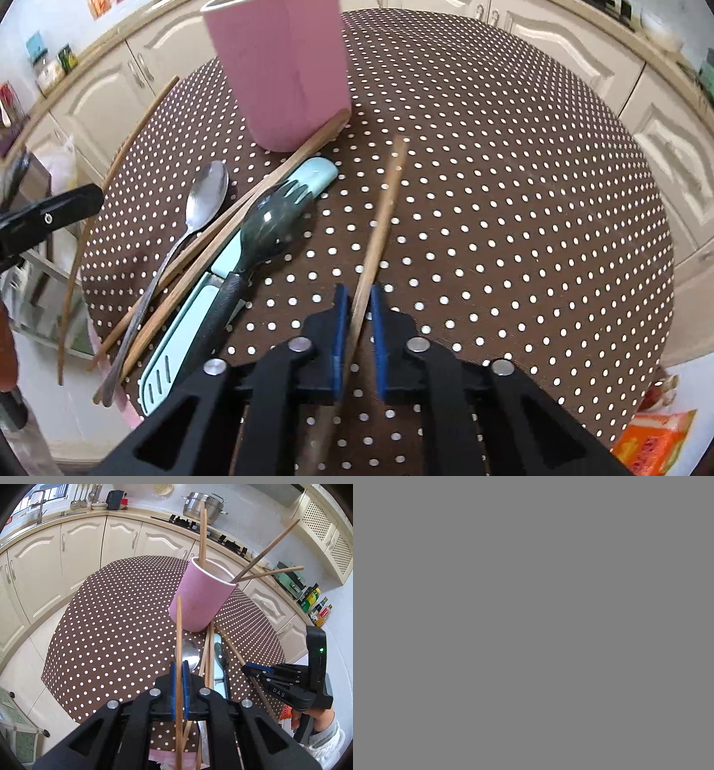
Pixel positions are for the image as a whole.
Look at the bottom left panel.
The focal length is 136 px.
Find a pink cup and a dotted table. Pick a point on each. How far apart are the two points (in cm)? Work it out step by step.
Pink cup: pixel (202, 596), depth ≈ 18.8 cm
Dotted table: pixel (114, 620), depth ≈ 19.9 cm
Gap across the image ≈ 13.9 cm
Depth gap = 19.9 − 18.8 = 1.1 cm
Straight-line distance = √(gap across the image² + depth gap²) = √(13.9² + 1.1²) = 13.9 cm
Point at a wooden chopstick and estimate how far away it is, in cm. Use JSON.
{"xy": [179, 627], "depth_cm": 15.7}
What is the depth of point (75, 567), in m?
0.781
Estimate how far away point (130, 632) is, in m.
0.197
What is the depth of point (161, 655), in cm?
19.3
